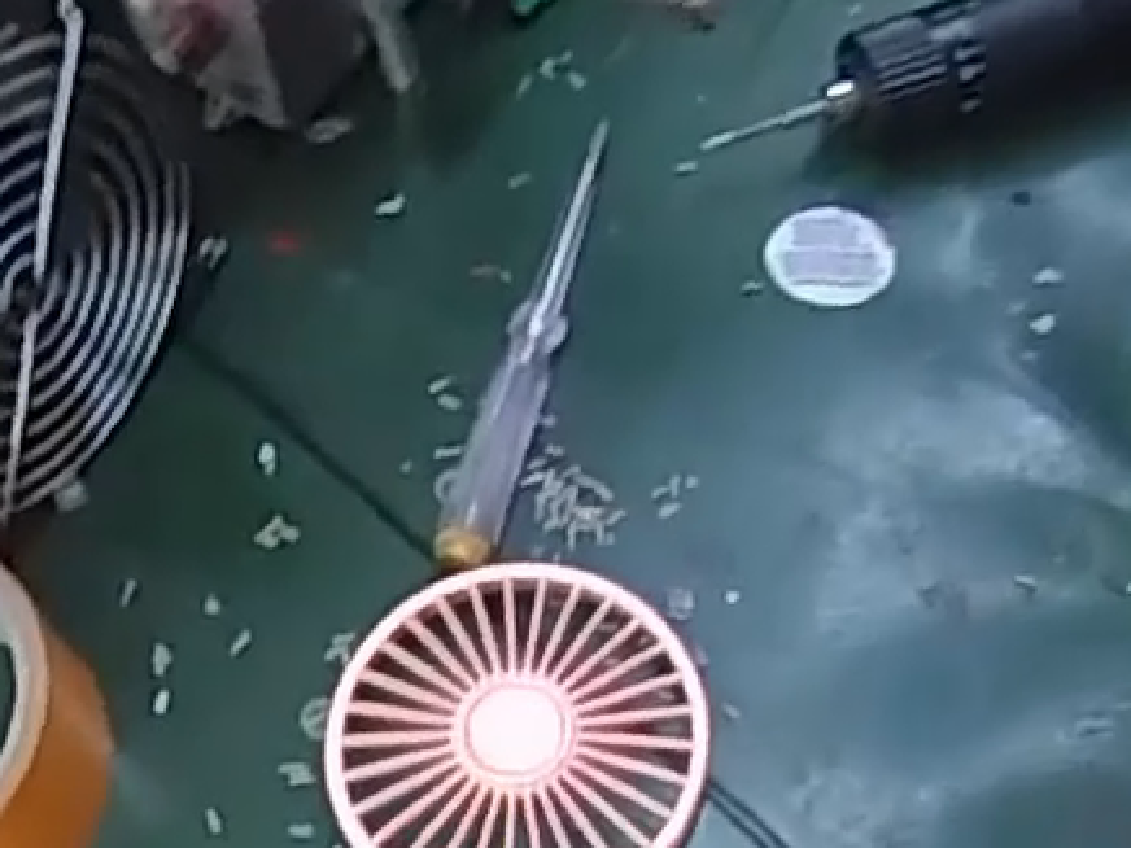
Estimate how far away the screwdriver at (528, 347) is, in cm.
44.6
